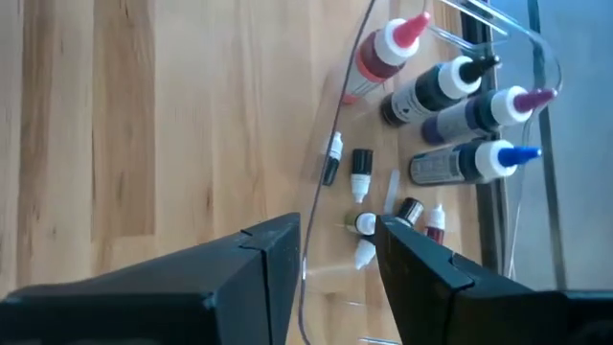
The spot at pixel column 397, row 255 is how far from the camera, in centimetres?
It's about 8.4 cm away.
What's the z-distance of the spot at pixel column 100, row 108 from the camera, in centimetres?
That's 23.5 cm.
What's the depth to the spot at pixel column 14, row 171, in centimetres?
Close to 21.6 cm.
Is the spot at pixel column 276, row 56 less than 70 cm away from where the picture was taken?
yes
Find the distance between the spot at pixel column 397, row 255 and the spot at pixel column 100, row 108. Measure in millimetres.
Around 251 mm, point to point.
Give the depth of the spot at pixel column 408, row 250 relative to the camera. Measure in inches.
Estimated at 3.0 in.
